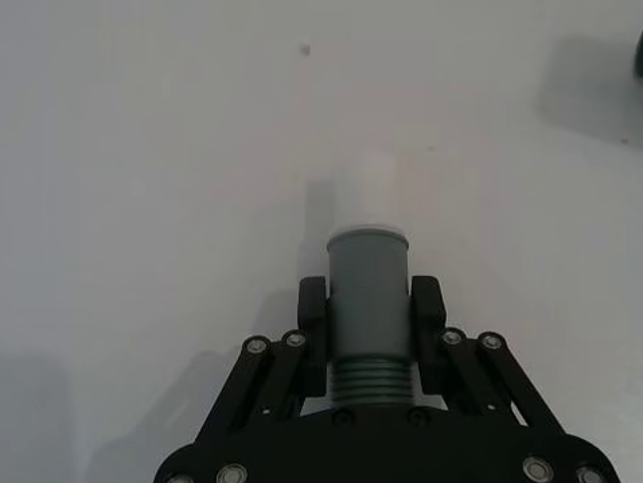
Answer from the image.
**what is distance of the point at column 474, row 41 to the camera**
23.7 centimetres

**What distance is the point at column 252, row 27 from the camera at?**
23.4 centimetres

**The point at column 479, row 80 and the point at column 336, row 319: distance?**
13.2 centimetres

